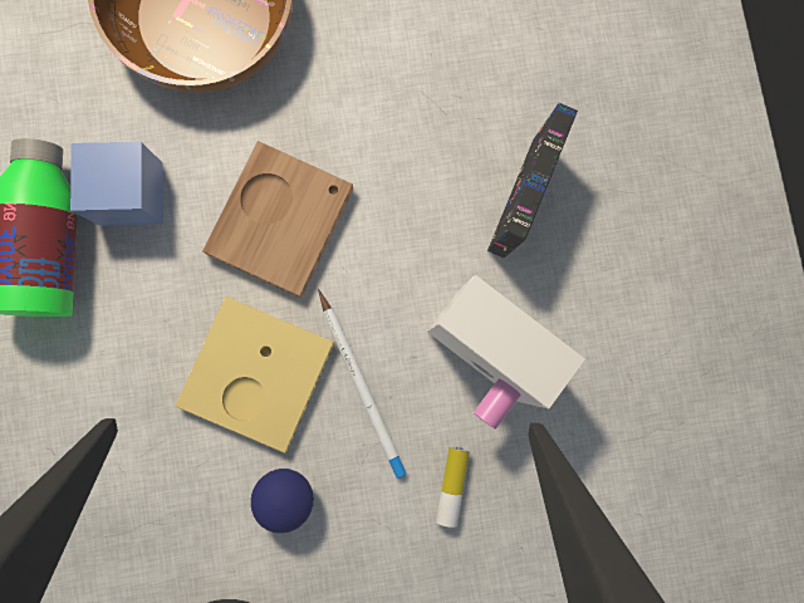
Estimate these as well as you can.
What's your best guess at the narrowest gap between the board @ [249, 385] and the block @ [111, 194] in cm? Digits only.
7
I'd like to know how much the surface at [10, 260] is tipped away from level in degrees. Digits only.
3
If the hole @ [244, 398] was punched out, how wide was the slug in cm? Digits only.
3
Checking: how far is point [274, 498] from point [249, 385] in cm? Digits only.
8
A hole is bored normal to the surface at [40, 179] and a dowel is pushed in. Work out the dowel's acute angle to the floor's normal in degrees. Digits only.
45
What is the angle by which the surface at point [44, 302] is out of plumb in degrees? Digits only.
42
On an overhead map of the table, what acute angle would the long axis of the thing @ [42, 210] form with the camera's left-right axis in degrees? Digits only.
90
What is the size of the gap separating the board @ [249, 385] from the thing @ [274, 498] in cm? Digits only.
1
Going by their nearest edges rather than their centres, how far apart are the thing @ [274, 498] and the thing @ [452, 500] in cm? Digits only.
8
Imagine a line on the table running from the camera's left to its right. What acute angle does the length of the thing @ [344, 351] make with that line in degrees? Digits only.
66
